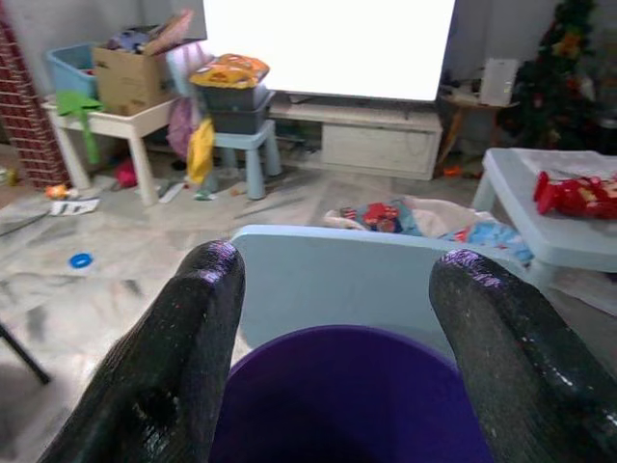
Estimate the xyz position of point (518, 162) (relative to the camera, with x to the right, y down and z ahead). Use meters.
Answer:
(0.587, -0.200, 1.110)

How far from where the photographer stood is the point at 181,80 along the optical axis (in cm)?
156.2

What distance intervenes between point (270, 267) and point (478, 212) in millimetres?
916

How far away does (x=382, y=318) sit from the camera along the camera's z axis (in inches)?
20.44

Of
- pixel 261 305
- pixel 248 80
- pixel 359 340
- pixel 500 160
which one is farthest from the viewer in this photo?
pixel 248 80

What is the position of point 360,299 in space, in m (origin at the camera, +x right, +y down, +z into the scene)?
(0.063, 0.087, 0.512)

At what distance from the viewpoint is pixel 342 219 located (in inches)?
47.23

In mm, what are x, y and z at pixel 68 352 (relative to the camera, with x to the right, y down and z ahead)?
(-679, 334, 1088)

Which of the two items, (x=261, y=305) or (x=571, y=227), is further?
(x=571, y=227)

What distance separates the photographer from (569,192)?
856mm

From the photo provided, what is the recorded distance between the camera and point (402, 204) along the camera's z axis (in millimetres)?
1404

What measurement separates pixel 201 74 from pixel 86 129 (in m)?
0.524

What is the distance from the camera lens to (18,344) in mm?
938

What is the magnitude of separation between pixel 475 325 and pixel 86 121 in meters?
1.826

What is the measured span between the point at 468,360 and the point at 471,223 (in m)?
1.169

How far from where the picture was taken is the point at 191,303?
0.068 metres

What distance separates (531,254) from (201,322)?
94.7 centimetres

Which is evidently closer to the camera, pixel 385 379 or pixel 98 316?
pixel 385 379

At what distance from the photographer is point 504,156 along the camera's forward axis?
3.751 ft

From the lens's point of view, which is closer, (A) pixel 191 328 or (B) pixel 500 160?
(A) pixel 191 328

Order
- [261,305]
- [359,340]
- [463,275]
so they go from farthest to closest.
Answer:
[261,305] > [359,340] > [463,275]

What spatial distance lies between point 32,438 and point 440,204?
1.268m

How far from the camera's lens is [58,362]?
41.77 inches
